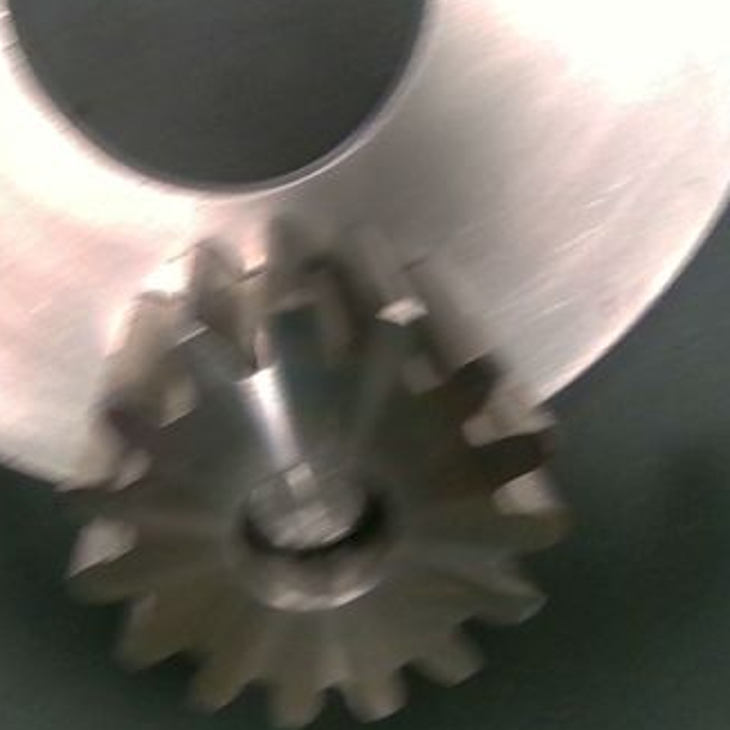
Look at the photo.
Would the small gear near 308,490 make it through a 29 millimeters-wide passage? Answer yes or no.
No
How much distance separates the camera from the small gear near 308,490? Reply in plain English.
The small gear near 308,490 appears at a camera distance of 89 millimeters.
